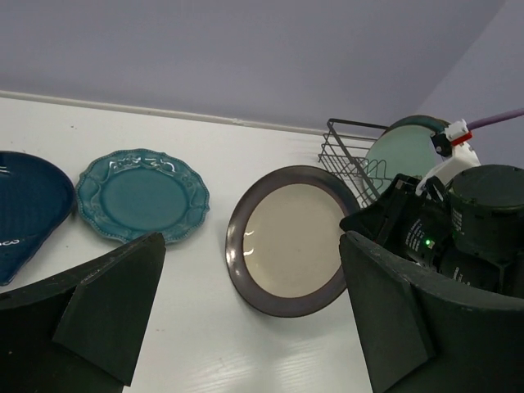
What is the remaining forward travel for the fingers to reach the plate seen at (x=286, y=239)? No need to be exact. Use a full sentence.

In the gripper's forward direction, the gap from the tips to the plate seen at (x=286, y=239) measures 18 centimetres.

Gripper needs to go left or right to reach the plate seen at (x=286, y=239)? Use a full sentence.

Relative to my fingers, the plate seen at (x=286, y=239) is on my right.

